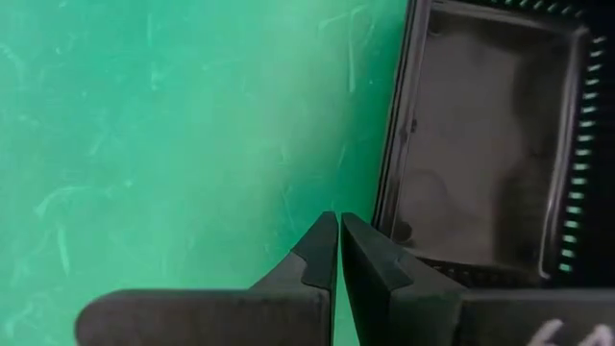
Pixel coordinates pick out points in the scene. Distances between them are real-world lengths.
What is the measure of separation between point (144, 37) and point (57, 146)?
74 millimetres

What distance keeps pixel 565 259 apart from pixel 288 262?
0.546 ft

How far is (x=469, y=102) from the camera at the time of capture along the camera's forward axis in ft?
0.548

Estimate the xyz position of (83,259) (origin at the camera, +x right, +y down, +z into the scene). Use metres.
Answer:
(-0.119, 0.044, 0.162)

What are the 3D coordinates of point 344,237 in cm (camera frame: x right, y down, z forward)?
(1.0, 1.9, 9.4)

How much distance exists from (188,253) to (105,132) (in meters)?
0.078

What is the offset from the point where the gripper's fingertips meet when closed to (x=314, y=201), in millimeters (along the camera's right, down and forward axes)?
(-7, -5, 59)

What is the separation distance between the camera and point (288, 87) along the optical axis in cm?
17.0

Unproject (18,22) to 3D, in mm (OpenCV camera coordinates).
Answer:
(-154, -81, 164)

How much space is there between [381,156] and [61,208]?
172 mm

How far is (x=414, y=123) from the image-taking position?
0.165 meters

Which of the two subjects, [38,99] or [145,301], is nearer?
[145,301]

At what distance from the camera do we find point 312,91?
170mm

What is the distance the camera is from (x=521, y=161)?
0.168 meters

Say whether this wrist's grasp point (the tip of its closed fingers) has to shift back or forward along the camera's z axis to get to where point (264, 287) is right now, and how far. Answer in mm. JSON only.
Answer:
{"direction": "back", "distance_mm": 52}

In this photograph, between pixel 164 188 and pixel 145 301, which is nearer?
pixel 145 301

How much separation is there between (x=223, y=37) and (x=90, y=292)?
15.3cm

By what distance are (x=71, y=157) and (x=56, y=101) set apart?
1.22 inches

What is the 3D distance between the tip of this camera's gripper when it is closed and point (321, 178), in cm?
6.2

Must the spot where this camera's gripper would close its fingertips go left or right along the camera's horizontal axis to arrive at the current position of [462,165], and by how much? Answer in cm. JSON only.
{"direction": "right", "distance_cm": 7.2}

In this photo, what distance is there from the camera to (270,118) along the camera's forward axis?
0.553ft

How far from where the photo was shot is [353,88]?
17.1 cm

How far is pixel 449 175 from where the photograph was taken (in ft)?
0.546

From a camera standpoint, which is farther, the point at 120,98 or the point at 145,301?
the point at 120,98

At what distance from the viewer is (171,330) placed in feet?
0.118
